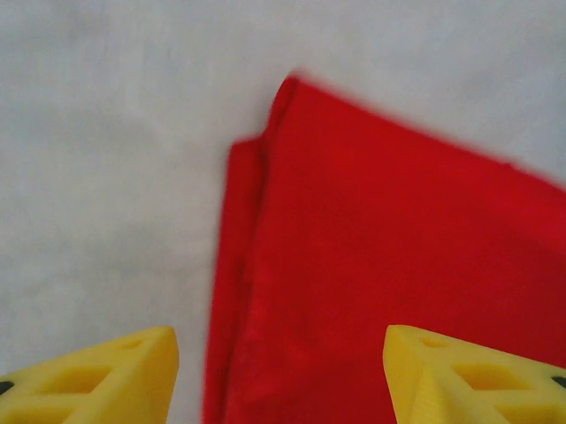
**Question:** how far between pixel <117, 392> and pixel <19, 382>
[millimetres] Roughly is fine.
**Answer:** 20 millimetres

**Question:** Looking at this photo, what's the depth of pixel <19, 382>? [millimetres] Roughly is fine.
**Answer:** 64 millimetres

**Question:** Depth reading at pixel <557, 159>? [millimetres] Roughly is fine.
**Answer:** 295 millimetres

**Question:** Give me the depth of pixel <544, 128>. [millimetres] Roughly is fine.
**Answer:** 291 millimetres

